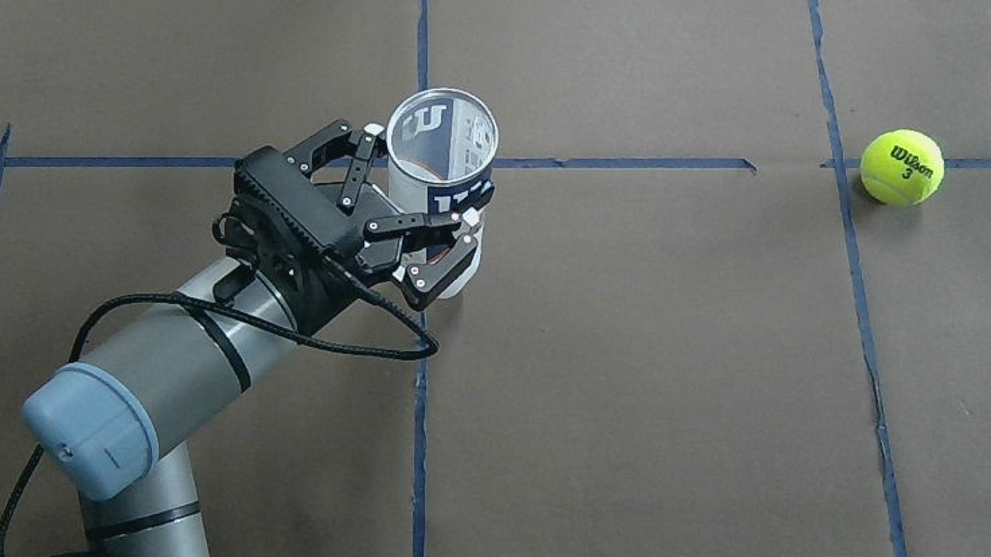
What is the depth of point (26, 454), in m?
0.794
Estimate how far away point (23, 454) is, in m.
0.794
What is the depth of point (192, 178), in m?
0.891
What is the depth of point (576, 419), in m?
0.813
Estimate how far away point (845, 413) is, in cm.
81.6
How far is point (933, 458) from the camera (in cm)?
80.1
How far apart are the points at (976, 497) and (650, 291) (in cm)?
31.9
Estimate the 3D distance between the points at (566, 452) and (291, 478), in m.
0.234
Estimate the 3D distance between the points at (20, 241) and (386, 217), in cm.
42.2
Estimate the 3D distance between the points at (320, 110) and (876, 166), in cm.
51.9
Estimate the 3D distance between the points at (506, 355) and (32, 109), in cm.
51.4
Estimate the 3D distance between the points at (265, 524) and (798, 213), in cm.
55.9
